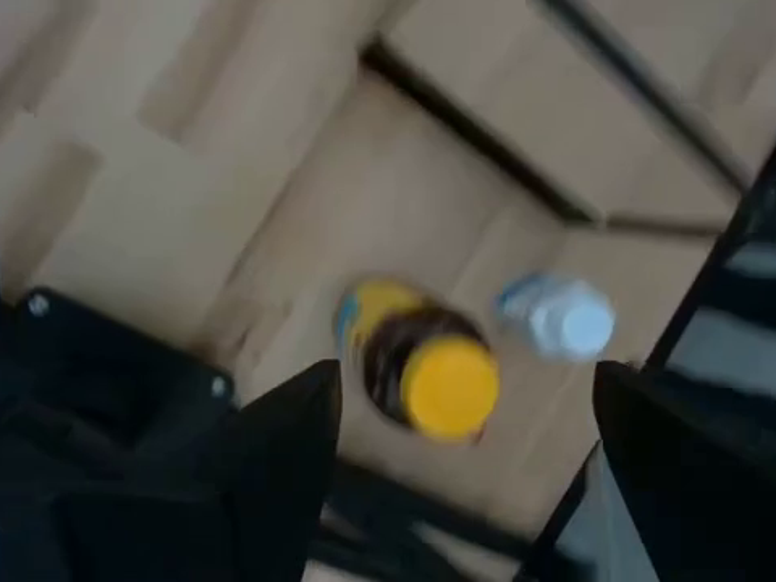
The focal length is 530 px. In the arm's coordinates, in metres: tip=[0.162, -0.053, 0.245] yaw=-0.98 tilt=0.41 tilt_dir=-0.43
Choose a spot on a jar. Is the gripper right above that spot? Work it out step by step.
Jar: at (430, 369)
Where the gripper would land: (307, 274)
Gap right in the picture ≈ 0.039 m
Gap up in the picture ≈ -0.035 m
Picture right, in the arm's axes = (cos(yaw), sin(yaw)) = (cos(-0.98), sin(-0.98)) = (0.557, -0.830)
Picture up, in the arm's axes = (-sin(yaw), cos(yaw)) = (0.830, 0.557)
Move = gap right × picture right + gap up × picture up = 0.039 × (0.557, -0.830) + (-0.035) × (0.830, 0.557) = (-0.007, -0.052) m
Goal = tip + move = (0.162, -0.053) + (-0.007, -0.052) = (0.155, -0.105) m
Length of the move = √((-0.007)² + (-0.052)²) = 0.052 m
Lined up (within 0.02 m)? 0.052 ≥ 0.02, so no
